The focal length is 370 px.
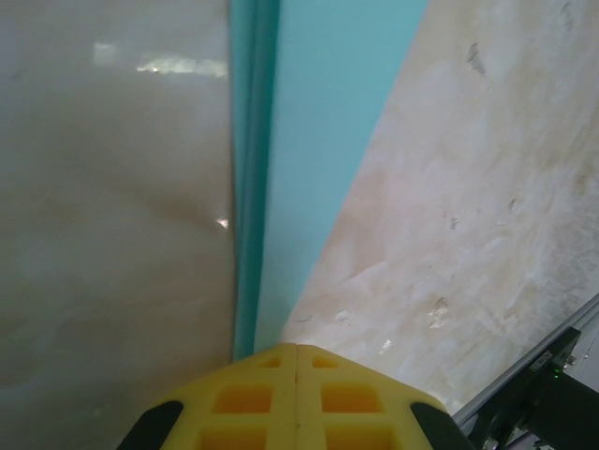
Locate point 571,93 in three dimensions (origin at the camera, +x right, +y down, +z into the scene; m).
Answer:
(0.115, -0.056, 0.150)

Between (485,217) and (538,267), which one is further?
(538,267)

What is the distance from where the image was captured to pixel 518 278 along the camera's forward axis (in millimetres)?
205

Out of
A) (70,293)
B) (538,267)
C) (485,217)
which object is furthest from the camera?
(538,267)

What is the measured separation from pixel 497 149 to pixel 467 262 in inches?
1.87

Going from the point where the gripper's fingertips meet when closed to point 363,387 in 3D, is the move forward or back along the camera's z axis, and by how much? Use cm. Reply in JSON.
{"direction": "back", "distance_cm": 2.3}

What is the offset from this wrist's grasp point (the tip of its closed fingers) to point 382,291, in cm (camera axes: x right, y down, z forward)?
(2.8, -1.4, 2.4)

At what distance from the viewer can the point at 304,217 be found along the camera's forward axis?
83mm

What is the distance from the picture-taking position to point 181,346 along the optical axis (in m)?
0.08

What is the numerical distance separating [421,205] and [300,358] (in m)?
0.06

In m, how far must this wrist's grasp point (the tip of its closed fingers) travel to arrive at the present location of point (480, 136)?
0.09

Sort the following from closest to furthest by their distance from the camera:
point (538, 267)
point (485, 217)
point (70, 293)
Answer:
point (70, 293) < point (485, 217) < point (538, 267)

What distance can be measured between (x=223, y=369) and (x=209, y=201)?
35 millimetres

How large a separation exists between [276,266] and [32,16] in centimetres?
5.9

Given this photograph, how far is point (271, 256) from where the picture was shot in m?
0.08

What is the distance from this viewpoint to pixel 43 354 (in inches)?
2.37

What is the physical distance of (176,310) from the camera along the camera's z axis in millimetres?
73

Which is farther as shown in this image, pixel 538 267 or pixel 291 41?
pixel 538 267

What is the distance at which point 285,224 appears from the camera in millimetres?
80

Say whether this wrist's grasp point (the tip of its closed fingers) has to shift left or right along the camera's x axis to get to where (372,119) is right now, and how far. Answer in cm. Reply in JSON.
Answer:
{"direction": "right", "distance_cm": 1.7}

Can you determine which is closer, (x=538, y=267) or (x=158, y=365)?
(x=158, y=365)

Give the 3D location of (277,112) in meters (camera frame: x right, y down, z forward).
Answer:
(-0.003, -0.022, 0.068)

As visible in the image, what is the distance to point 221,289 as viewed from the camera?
0.08 metres

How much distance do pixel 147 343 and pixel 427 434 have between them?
0.171 feet

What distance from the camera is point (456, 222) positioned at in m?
0.13

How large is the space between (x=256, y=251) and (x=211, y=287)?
0.039 feet

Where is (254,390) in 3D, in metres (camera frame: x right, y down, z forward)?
(-0.008, 0.031, 0.071)
